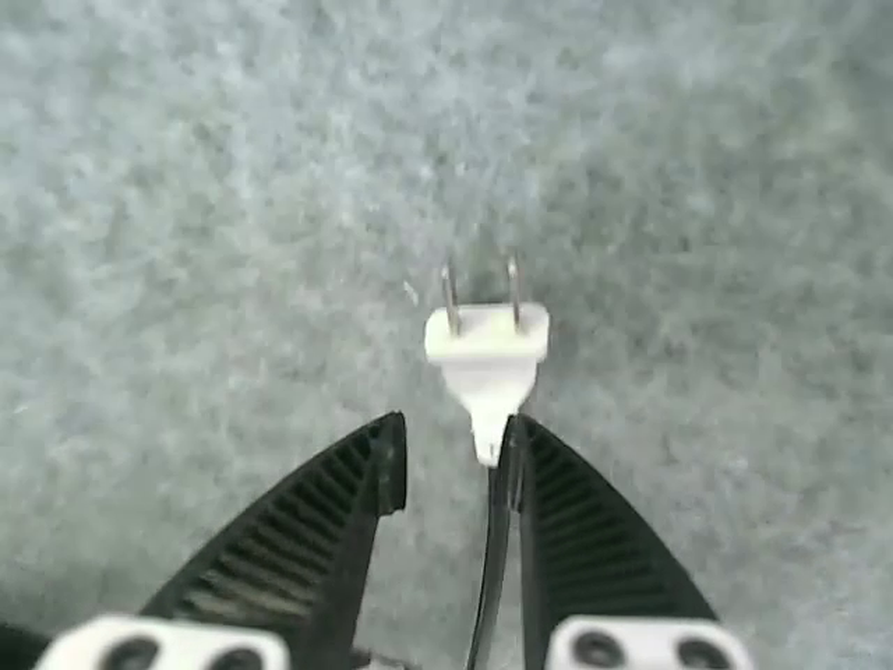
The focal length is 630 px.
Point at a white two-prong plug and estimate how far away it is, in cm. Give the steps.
Position in the image: (489, 348)
Endpoints: (424, 338), (536, 373)
Span in the image = √((536 - 424)² + (373 - 338)²) = 117 px
Real span ≈ 2.5 cm
Distance from the camera = focal length × real span / span in the image = 630 × 2.5 / 117 = 13.5 cm
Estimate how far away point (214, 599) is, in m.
0.081
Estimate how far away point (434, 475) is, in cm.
15.6
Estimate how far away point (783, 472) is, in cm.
15.0
